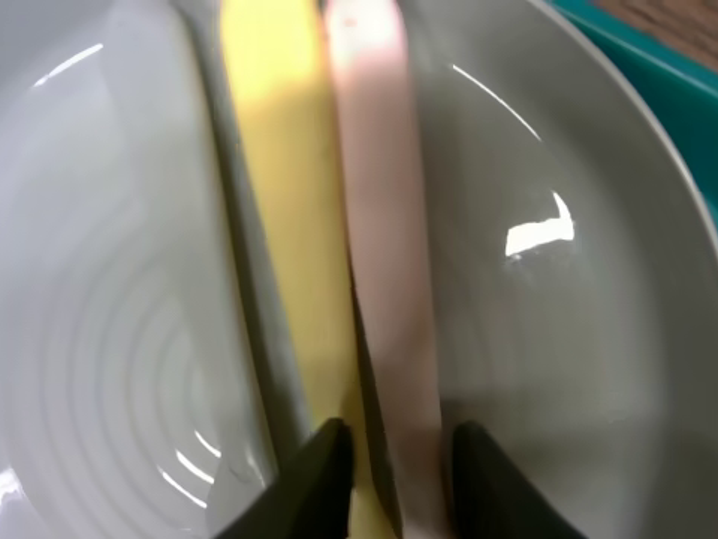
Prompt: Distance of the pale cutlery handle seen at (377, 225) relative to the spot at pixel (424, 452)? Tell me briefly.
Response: Somewhere around 0.044m.

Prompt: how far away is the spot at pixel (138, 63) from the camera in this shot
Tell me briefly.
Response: 0.099m or so.

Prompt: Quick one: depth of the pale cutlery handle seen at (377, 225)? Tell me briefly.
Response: Around 0.090m.

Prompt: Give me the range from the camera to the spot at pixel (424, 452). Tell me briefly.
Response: Maybe 0.093m.

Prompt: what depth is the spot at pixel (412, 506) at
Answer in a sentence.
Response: The spot at pixel (412, 506) sits about 0.094m away.

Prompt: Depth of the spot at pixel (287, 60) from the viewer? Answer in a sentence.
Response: The camera is 0.090m from the spot at pixel (287, 60).

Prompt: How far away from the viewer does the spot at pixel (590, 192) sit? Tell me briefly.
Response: Maybe 0.088m.

